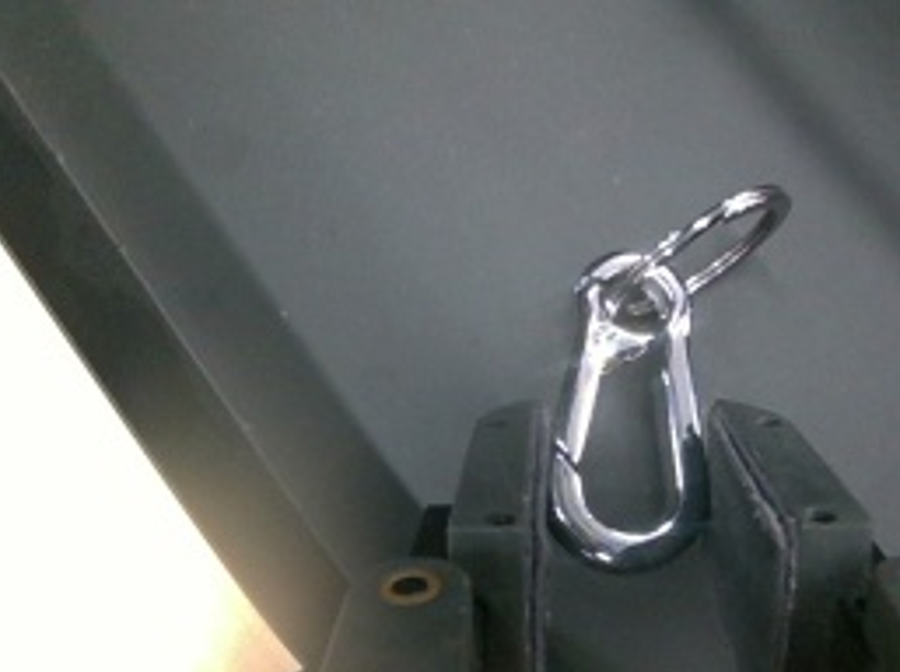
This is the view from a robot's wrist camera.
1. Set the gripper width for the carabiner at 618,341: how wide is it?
1.9 cm
